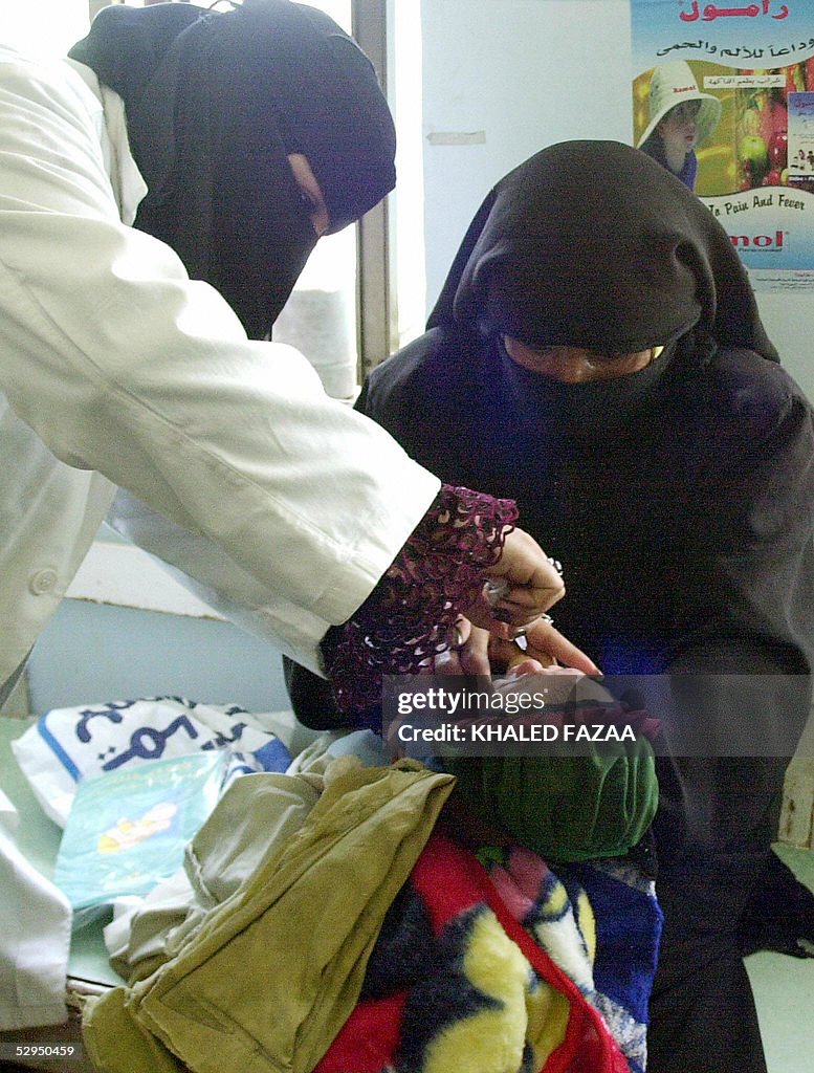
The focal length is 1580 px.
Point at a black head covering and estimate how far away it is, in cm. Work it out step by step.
Location: (598, 258)
Edges: (463, 241), (747, 280)
Apparent size = sqrt((747 - 463)^2 + (280 - 241)^2) = 287 px
Real size: about 26.6 cm
Distance = focal length * real size / apparent size = 1580 * 26.6 / 287 = 146.4 cm
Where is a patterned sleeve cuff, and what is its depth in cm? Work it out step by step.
Location: (418, 596)
Edges: (336, 702), (493, 498)
Apparent size = sqrt((493 - 336)^2 + (702 - 498)^2) = 257 px
Real size: about 18.6 cm
Distance = focal length * real size / apparent size = 1580 * 18.6 / 257 = 114.4 cm
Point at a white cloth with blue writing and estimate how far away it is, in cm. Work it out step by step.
Location: (136, 744)
Edges: (14, 754), (276, 735)
Apparent size = sqrt((276 - 14)^2 + (754 - 735)^2) = 263 px
Real size: about 34.0 cm
Distance = focal length * real size / apparent size = 1580 * 34.0 / 263 = 204.3 cm
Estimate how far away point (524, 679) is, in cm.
134.2
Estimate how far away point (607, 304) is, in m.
1.433
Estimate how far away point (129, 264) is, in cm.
109.3
